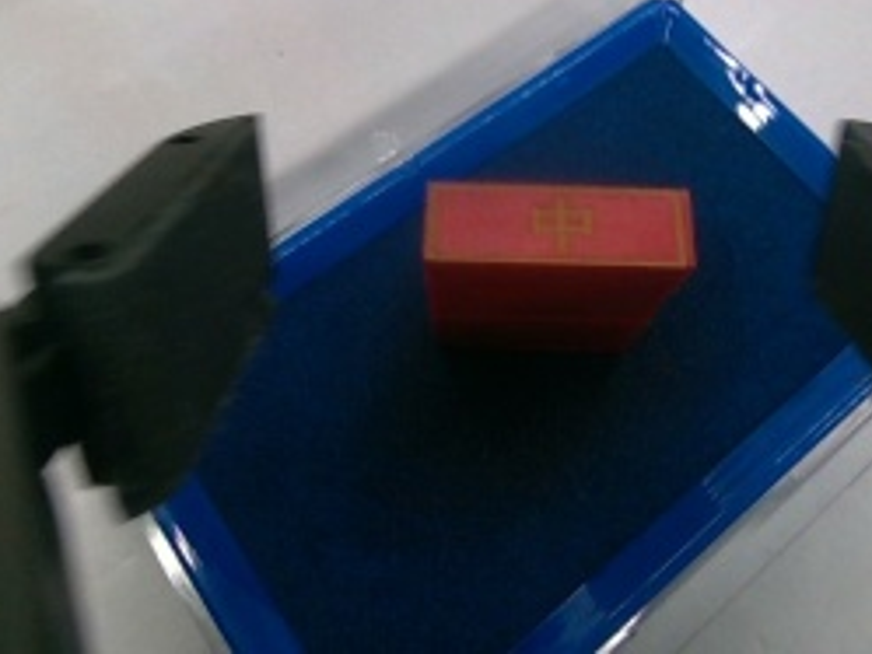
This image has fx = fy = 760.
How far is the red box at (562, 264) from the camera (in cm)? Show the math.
Physical size ≈ 3.3 cm
Endpoints: (425, 264), (695, 264)
Apparent size = 695 − 425 = 270 px
Distance = focal length × physical size ÷ apparent size = 760 × 3.3 ÷ 270 = 9.3 cm
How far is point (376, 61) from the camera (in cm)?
16.8
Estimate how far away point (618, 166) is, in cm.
14.3
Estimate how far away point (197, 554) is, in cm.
11.5
